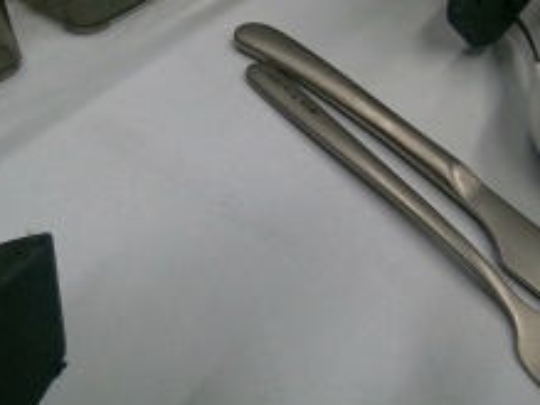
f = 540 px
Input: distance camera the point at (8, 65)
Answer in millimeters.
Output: 194 mm.
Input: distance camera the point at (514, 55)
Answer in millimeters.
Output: 235 mm.
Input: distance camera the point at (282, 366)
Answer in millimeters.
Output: 131 mm.
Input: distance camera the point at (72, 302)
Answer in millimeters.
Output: 138 mm.
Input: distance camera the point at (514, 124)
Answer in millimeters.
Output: 202 mm.
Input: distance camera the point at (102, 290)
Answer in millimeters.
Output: 141 mm.
